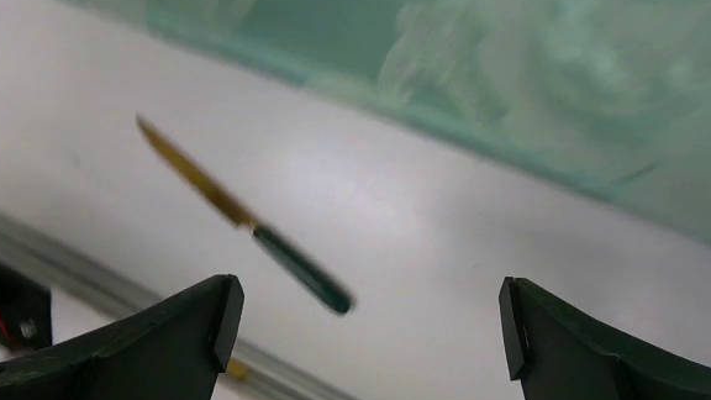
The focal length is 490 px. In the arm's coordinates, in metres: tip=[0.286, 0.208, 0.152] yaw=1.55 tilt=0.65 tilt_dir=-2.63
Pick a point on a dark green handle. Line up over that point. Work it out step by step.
Dark green handle: pixel (317, 280)
Going straight down, the gripper lands at: (465, 187)
Offset right in the image: about -0.094 m
Offset up in the image: about -0.071 m
Image right, in the arm's axes = (cos(yaw), sin(yaw)) = (cos(1.55), sin(1.55)) = (0.021, 1.000)
Image up, in the arm's axes = (-sin(yaw), cos(yaw)) = (-1.000, 0.021)
Move = offset right * image right + offset up * image up = -0.094 * (0.021, 1.000) + (-0.071) * (-1.000, 0.021) = (0.069, -0.095) m
New position = tip + move = (0.286, 0.208) + (0.069, -0.095) = (0.355, 0.113) m
Length of the move = sqrt(0.069^2 + (-0.095)^2) = 0.117 m
Lined up already (within 0.02 m)? 0.117 >= 0.02, so no
